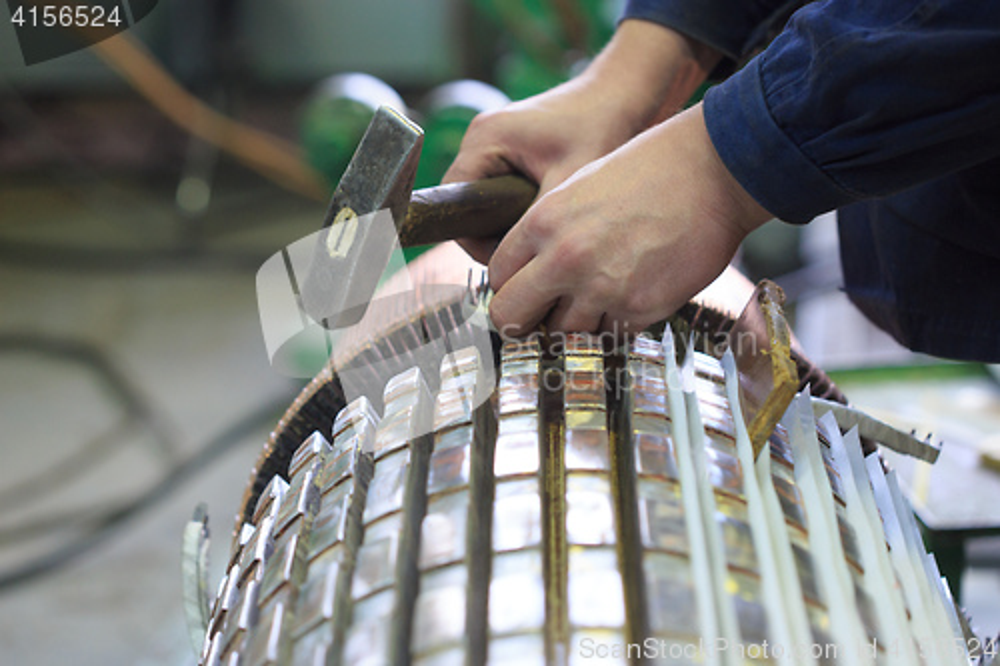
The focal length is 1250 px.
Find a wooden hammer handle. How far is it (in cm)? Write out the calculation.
Pixel: (467, 211)
Endpoints: (399, 229), (537, 191)
Size in pixels = √((537 − 399)² + (229 − 191)²) = 143 px
True size ≈ 7.1 cm
Depth = focal length × true size / size in pixels = 1250 × 7.1 / 143 = 62.1 cm
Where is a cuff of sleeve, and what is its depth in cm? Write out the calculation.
Pixel: (767, 153)
Endpoints: (715, 87), (815, 215)
Size in pixels = √((815 − 715)² + (215 − 87)²) = 162 px
True size ≈ 6.7 cm
Depth = focal length × true size / size in pixels = 1250 × 6.7 / 162 = 51.7 cm
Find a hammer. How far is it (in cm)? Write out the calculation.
Pixel: (395, 217)
Endpoints: (303, 287), (521, 177)
Size in pixels = √((521 − 303)² + (287 − 177)²) = 244 px
True size ≈ 10.8 cm
Depth = focal length × true size / size in pixels = 1250 × 10.8 / 244 = 55.3 cm
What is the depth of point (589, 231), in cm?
54.8
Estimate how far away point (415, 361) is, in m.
0.582
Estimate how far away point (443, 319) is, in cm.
57.6
